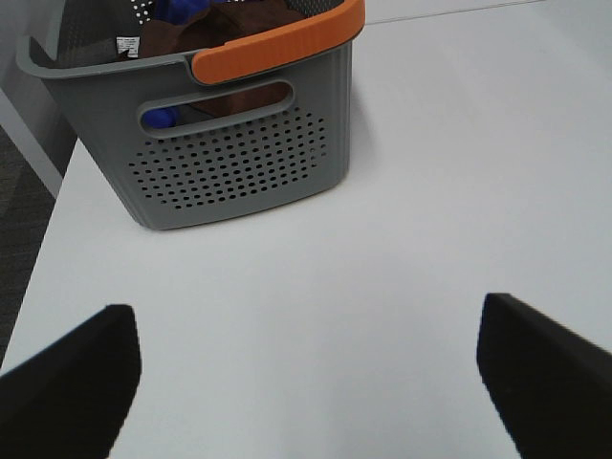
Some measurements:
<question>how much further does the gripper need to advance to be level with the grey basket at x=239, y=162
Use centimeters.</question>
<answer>30 cm</answer>
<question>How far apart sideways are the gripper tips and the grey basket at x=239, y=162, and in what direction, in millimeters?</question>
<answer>52 mm to the left</answer>
